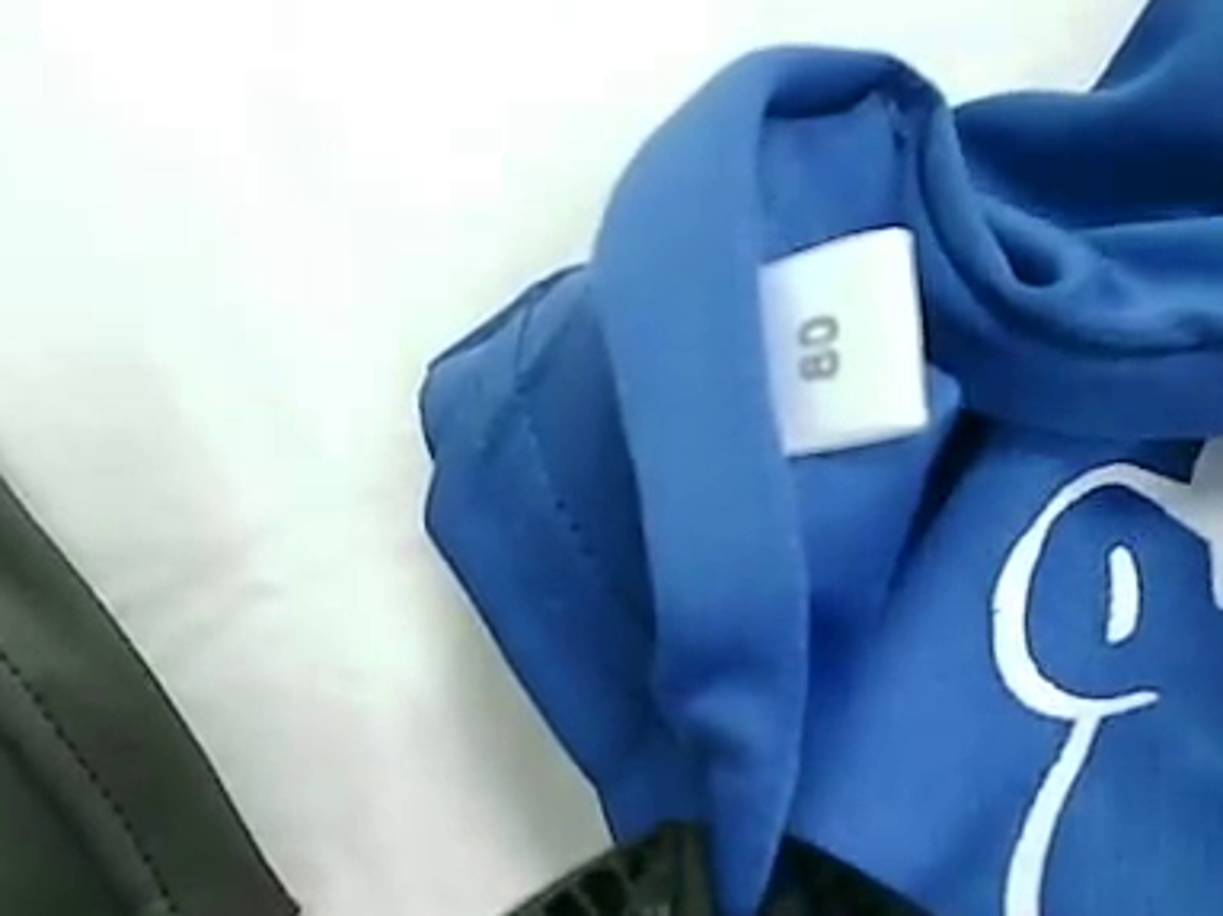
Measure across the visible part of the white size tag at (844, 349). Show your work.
True span ~ 2.0 cm
Endpoints: (833, 239), (854, 449)
Span in the image = sqrt((854 - 833)**2 + (449 - 239)**2) = 211 px
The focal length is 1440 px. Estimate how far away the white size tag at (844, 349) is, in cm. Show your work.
Distance from the camera = focal length * true span / span in the image = 1440 * 2.0 / 211 = 13.6 cm
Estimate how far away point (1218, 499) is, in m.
0.154
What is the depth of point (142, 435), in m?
0.193
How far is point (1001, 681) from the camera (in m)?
0.156
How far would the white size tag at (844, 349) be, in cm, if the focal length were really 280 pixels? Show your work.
Distance from the camera = focal length * true span / span in the image = 280 * 2.0 / 211 = 2.7 cm
